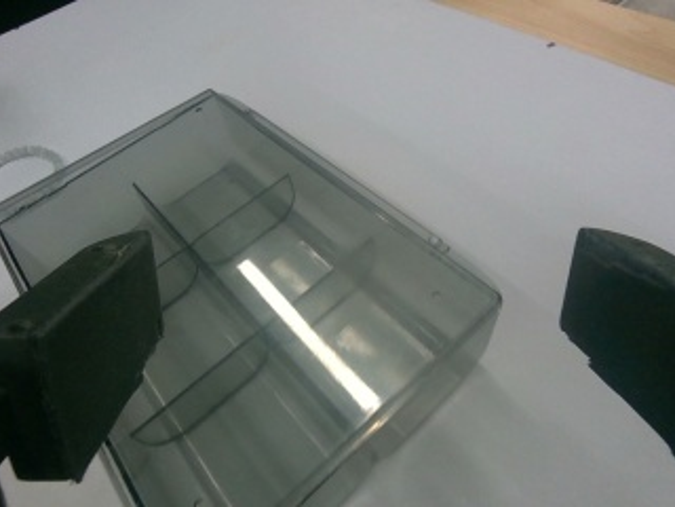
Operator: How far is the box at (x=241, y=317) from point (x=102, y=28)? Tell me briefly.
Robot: The vector from the box at (x=241, y=317) to point (x=102, y=28) has a length of 14 inches.
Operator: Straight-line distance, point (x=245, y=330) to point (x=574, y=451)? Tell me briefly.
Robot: The 3D distance between point (x=245, y=330) and point (x=574, y=451) comes to 5 inches.
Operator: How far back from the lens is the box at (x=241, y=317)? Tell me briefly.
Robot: The box at (x=241, y=317) has a depth from the camera of 8 inches.
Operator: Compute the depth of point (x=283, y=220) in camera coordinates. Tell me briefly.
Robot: The camera is separated from point (x=283, y=220) by 10 inches.
